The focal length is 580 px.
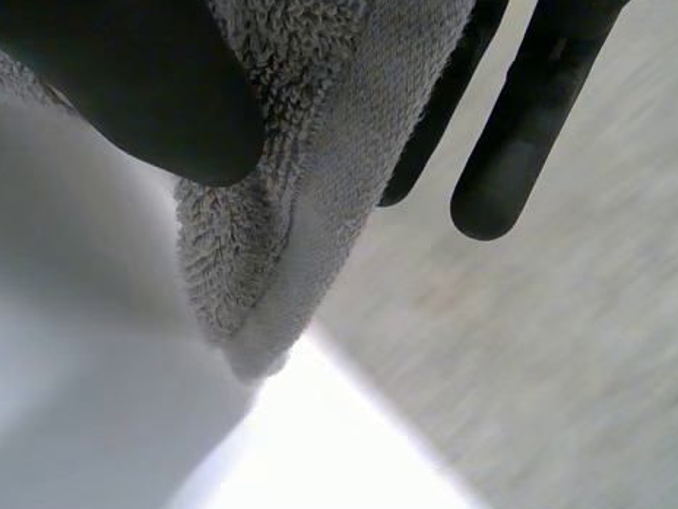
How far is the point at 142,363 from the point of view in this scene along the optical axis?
1.123 ft

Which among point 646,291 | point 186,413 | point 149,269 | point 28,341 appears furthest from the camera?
point 646,291

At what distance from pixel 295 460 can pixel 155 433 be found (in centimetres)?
11.6

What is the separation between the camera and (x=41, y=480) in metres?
0.24

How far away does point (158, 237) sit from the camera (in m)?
0.46

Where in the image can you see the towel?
(314, 79)

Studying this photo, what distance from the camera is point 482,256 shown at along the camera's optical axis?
531 mm

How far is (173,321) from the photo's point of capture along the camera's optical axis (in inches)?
15.63

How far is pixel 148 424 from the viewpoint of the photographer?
313 mm

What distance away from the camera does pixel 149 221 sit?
0.46 metres

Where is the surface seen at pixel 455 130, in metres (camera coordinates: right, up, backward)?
(0.103, 0.111, -0.515)

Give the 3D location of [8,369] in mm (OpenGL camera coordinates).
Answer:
(-158, -55, -268)

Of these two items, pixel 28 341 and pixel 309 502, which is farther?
pixel 309 502

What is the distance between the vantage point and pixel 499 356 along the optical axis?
1.790ft

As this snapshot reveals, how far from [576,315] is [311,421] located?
0.835 ft

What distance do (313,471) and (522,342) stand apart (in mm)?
240

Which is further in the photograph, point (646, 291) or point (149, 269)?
point (646, 291)

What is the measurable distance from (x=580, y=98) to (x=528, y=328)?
0.676 feet
